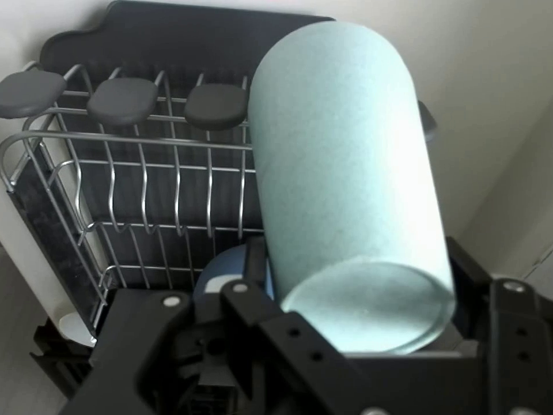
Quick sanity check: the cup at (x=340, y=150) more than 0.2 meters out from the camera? No.
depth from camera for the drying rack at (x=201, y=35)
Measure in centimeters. 33.7 centimeters.
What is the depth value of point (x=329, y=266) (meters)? 0.130 meters.
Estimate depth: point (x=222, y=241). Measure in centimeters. 48.7 centimeters.
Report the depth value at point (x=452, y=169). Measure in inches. 18.1 inches.
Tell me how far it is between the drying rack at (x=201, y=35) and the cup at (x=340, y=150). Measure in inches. 9.5 inches.
